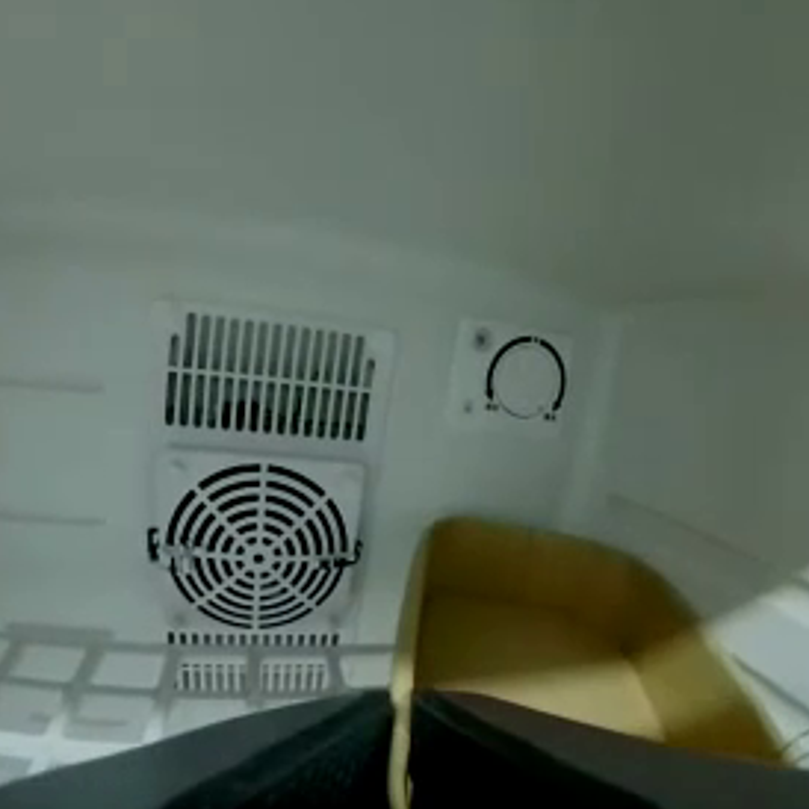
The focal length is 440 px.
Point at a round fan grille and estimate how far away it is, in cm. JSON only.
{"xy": [258, 550], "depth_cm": 19.6}
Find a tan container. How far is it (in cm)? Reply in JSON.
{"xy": [553, 624], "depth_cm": 20.7}
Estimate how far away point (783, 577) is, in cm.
13.3
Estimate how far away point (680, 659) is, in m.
0.160
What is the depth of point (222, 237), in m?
0.169
